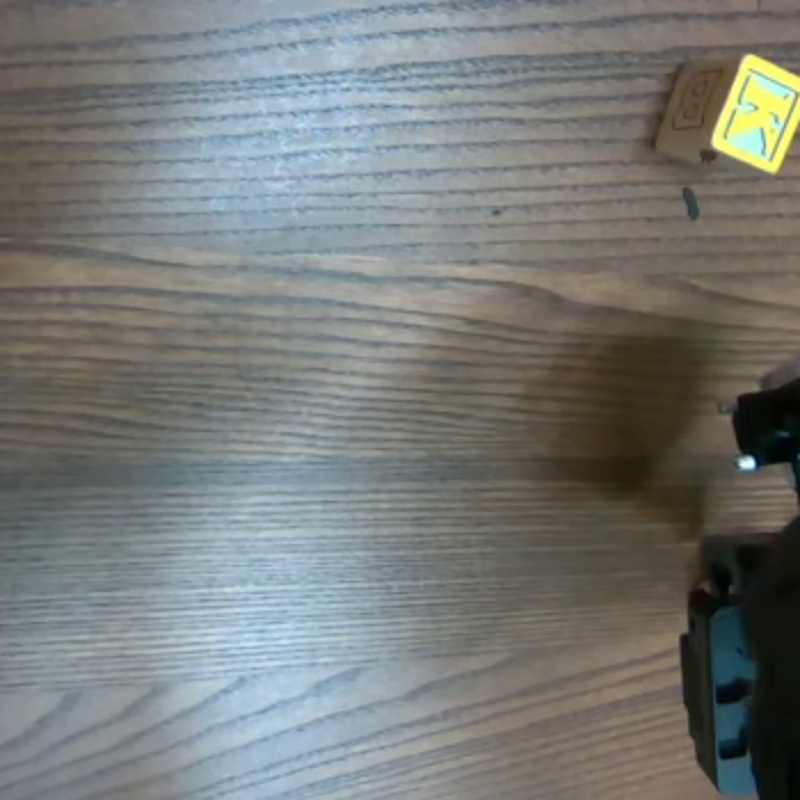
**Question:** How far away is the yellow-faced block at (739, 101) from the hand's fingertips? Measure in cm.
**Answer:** 22.9 centimeters

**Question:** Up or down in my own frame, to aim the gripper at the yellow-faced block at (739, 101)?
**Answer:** up

